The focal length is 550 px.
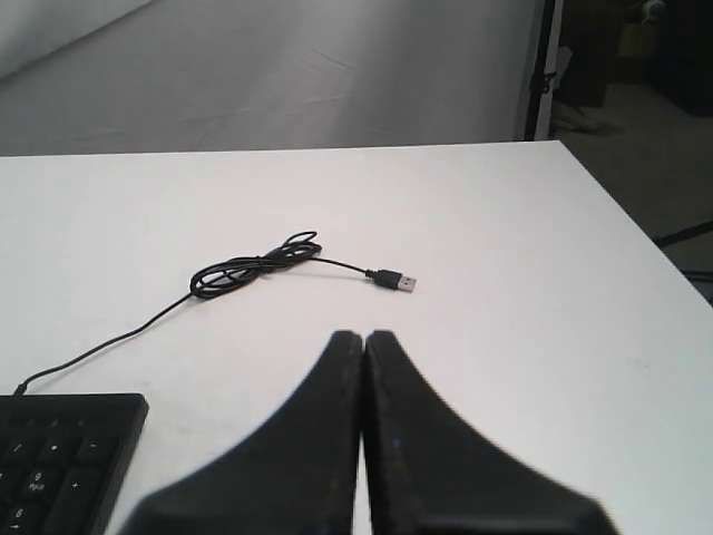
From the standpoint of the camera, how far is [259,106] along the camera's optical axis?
3.691ft

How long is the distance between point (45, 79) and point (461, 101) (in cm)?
82.3

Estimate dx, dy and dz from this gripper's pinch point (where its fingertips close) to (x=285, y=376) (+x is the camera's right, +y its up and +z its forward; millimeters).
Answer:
(-48, -52, 243)

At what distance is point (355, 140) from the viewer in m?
1.176

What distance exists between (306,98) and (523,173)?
621 mm

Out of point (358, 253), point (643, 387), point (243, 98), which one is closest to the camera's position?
point (643, 387)

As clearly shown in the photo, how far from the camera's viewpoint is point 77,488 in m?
0.266

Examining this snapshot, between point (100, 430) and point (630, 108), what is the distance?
3.293 m

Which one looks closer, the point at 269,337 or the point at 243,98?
the point at 269,337

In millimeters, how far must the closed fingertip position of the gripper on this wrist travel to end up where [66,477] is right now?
222

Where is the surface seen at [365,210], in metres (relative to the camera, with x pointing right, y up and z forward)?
(0.010, 0.036, 0.549)

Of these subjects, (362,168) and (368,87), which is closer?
(362,168)

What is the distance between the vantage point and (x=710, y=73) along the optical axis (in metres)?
2.919

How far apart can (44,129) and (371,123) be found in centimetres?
65.5

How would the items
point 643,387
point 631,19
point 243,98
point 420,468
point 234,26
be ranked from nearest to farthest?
point 420,468 < point 643,387 < point 234,26 < point 243,98 < point 631,19

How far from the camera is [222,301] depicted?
42.9cm

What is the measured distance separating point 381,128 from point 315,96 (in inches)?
6.11

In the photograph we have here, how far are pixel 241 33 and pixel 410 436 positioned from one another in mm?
1093

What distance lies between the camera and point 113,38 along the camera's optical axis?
1030mm

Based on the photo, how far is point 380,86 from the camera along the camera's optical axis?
3.699ft

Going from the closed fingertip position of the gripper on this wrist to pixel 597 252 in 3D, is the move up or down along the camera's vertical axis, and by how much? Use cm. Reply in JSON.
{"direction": "up", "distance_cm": 2.8}

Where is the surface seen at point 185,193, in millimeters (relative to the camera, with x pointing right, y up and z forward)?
(-179, 55, 579)

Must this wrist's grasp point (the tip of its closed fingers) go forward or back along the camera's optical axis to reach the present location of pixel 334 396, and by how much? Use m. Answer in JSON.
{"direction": "back", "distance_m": 0.034}

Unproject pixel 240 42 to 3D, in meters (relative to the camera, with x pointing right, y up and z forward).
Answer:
(-0.222, 0.390, 1.061)

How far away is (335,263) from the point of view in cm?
46.3

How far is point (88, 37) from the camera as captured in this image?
1023 mm

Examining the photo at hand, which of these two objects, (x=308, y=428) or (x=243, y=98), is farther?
(x=243, y=98)
